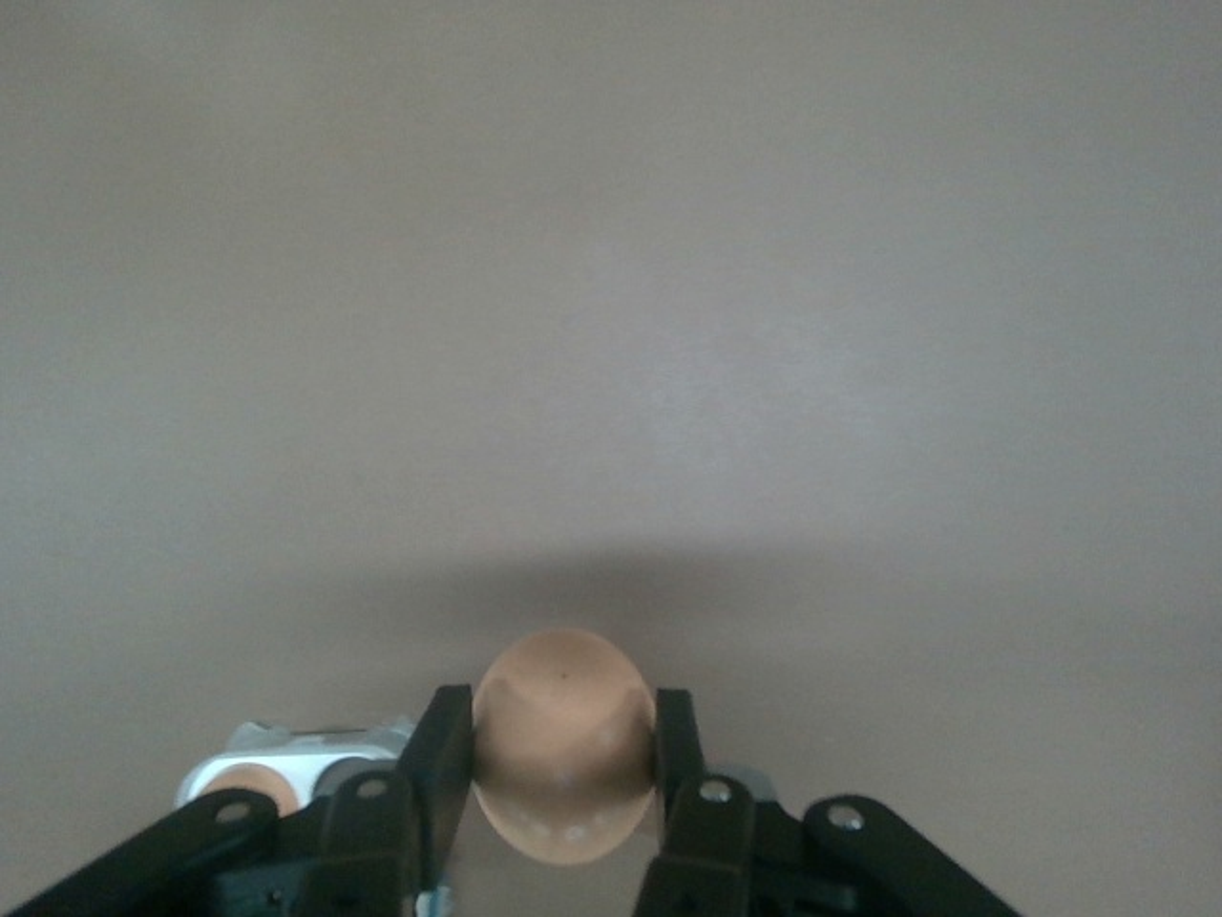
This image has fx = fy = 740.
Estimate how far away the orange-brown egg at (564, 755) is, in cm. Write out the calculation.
Real size ≈ 4.8 cm
Opposite edges: (564, 629), (564, 864)
Apparent size = 864 - 629 = 235 px
Distance from the camera = focal length × real size / apparent size = 740 × 4.8 / 235 = 15.1 cm
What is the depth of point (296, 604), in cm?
34.2
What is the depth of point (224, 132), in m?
0.355
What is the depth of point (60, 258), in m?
0.360
